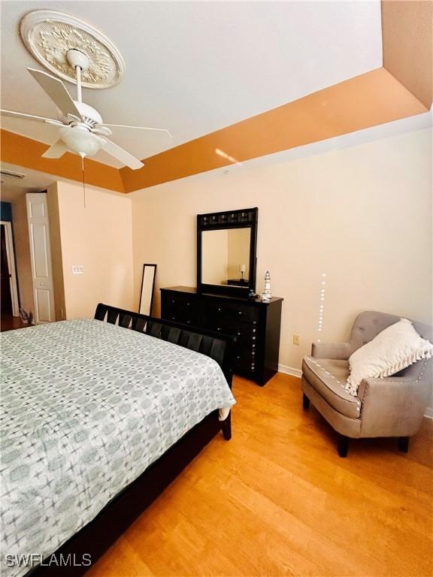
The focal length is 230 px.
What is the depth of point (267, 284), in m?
2.539
